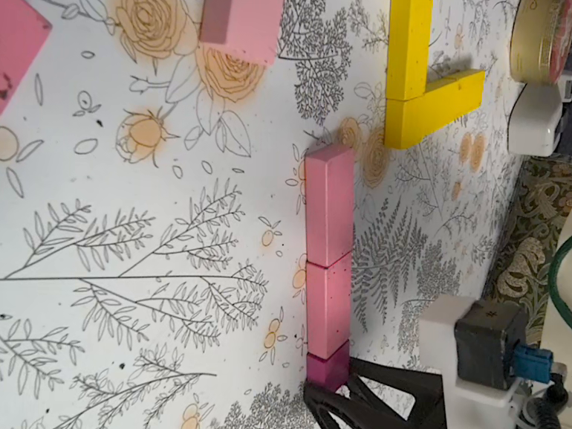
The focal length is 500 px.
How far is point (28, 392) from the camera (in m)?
0.170
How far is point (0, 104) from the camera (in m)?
0.130
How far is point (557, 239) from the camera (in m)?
0.616
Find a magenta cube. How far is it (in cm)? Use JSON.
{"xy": [327, 373], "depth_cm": 32.0}
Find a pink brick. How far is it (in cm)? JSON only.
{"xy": [327, 162], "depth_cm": 26.4}
